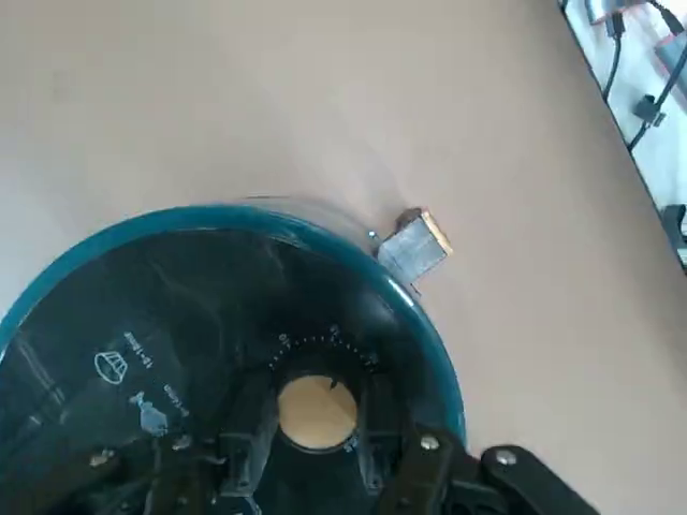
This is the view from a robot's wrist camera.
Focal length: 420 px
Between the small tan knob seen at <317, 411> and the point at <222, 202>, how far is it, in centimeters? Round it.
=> roughly 32 cm
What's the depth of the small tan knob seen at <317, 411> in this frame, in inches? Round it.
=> roughly 6 in
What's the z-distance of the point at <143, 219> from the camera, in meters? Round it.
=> roughly 0.17 m
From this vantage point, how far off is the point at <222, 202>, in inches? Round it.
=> roughly 17 in
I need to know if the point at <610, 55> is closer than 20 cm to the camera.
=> no
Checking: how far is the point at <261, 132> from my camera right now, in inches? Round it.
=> roughly 16 in
